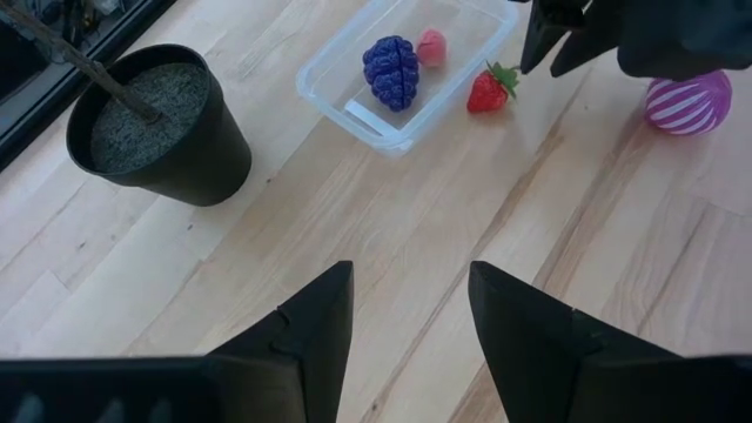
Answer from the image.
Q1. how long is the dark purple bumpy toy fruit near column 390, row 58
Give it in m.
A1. Somewhere around 0.06 m.

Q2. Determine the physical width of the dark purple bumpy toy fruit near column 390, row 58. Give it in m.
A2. Somewhere near 0.04 m.

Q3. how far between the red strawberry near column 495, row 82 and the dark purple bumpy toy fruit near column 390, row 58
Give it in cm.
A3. Just about 9 cm.

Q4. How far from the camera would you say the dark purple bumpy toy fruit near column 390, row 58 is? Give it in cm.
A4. The depth is 31 cm.

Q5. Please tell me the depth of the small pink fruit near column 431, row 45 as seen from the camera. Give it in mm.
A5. Its depth is about 342 mm.

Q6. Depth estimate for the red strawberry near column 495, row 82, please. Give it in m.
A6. Around 0.31 m.

